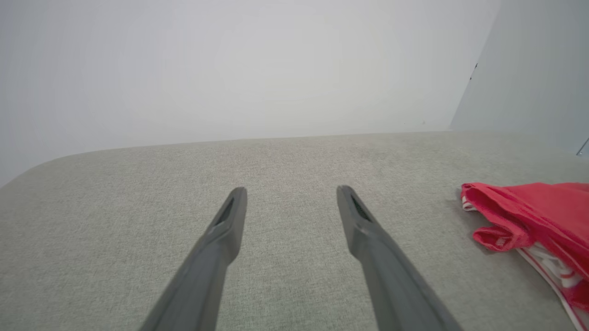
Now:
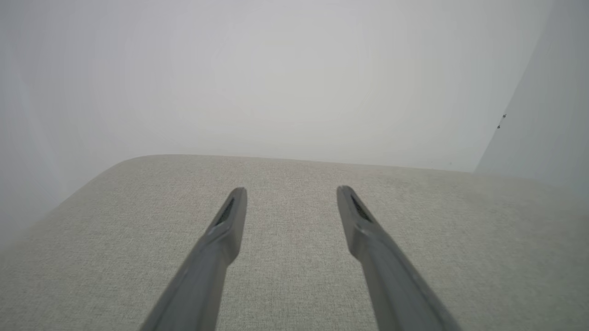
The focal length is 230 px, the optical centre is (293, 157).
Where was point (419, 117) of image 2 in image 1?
[389, 75]
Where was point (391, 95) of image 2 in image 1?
[357, 50]
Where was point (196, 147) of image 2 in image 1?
[130, 137]
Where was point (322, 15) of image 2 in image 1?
out of view
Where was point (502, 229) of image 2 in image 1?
hidden
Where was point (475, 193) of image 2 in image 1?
[459, 156]
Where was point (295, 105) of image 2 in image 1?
[244, 72]
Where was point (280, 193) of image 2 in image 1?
[227, 189]
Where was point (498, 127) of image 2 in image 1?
[470, 78]
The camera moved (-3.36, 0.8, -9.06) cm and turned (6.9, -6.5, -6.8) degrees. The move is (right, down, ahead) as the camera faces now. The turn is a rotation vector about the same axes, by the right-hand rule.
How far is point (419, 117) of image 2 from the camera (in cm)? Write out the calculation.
In image 1: (389, 75)
Lens distortion: small
With the camera's turn undone = (389, 75) rotated by (-6.9, 6.5, 6.8) degrees = (425, 115)
Shift in x = 425 - 419 = 6 px, too small to triangulate
Depth ≈ 67.1 cm
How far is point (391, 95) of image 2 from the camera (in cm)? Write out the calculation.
In image 1: (357, 50)
Lens distortion: small
With the camera's turn undone = (357, 50) rotated by (-6.9, 6.5, 6.8) degrees = (393, 88)
Shift in y = 88 - 95 = -7 px, too small to triangulate
Depth ≈ 63.4 cm
